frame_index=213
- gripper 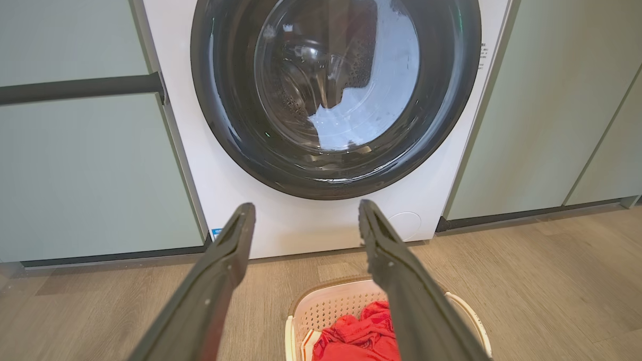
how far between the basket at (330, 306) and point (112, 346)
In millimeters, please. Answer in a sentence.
The distance is about 475 mm.
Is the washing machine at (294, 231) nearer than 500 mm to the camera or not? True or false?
False.
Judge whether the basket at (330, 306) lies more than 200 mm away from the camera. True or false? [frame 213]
True.
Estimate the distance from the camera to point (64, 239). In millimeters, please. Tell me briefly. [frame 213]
581 mm, roughly.
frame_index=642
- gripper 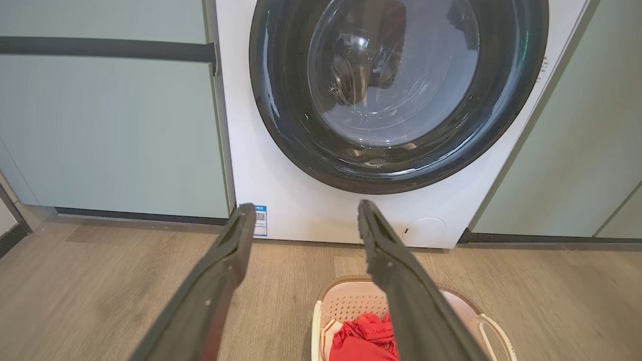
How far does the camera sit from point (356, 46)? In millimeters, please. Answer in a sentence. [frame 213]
The depth is 452 mm.
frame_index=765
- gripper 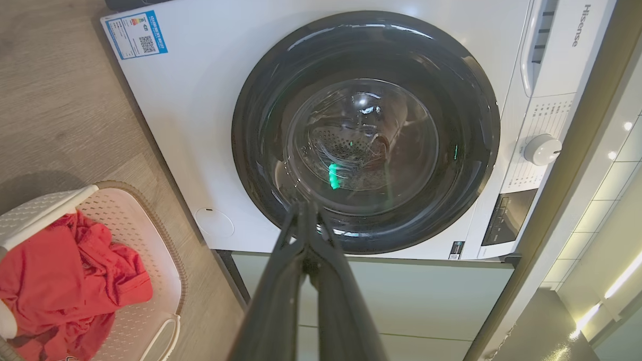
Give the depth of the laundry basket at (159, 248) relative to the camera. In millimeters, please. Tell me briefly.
Somewhere near 455 mm.
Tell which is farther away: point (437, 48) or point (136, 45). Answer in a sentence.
Point (136, 45) is the more distant one.
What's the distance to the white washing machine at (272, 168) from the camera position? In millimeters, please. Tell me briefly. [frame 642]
Somewhere near 564 mm.
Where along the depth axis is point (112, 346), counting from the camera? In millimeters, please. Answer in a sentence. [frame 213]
I'd say 522 mm.
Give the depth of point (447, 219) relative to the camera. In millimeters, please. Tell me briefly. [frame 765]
530 mm or so.
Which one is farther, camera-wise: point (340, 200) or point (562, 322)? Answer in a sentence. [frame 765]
Point (562, 322) is more distant.
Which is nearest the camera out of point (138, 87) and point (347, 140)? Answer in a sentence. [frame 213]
Point (138, 87) is in front.
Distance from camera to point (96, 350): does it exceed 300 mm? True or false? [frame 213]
True.
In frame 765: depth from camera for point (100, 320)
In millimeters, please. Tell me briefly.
Depth: 412 mm.
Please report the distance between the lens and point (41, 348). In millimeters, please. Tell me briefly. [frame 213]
Around 507 mm.
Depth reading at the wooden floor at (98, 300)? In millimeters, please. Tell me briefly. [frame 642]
547 mm from the camera.
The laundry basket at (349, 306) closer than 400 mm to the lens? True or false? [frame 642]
False.
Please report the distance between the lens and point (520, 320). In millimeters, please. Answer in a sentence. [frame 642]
I'd say 612 mm.
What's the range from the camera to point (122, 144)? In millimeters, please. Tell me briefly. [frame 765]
About 513 mm from the camera.
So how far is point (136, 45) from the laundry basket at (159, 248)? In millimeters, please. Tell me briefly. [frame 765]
Around 371 mm, point to point.
